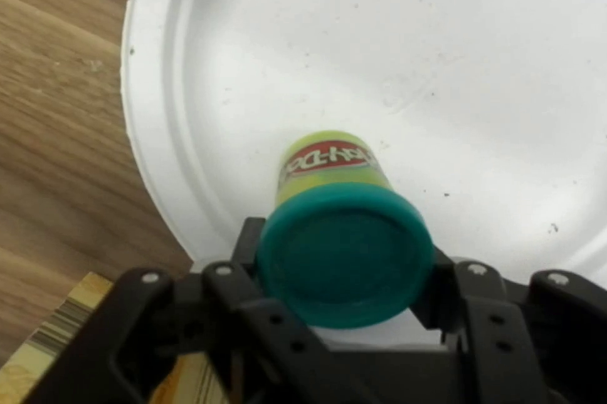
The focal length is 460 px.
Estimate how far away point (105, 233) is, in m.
0.205
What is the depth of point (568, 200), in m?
0.182
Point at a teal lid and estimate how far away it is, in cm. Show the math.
Location: (347, 248)
Endpoints: (257, 255), (432, 255)
Size in the image = 432 − 257 = 175 px
Physical size ≈ 5.0 cm
Distance = focal length × physical size / size in the image = 460 × 5.0 / 175 = 13.1 cm
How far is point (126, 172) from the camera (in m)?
0.197
